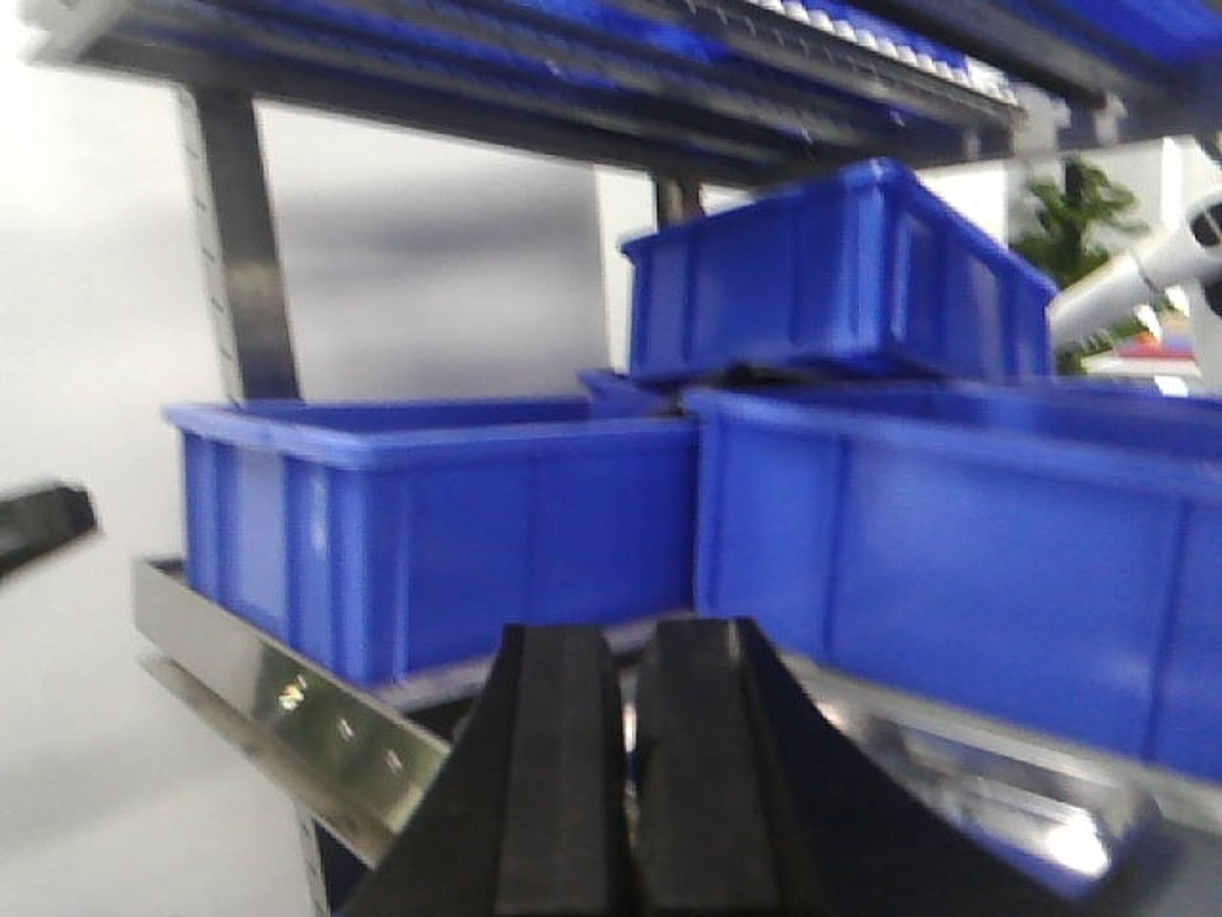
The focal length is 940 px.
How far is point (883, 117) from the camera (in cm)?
120.5
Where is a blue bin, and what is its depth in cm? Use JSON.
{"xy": [850, 272], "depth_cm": 88.3}
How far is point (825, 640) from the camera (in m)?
0.633
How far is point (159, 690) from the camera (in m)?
0.981
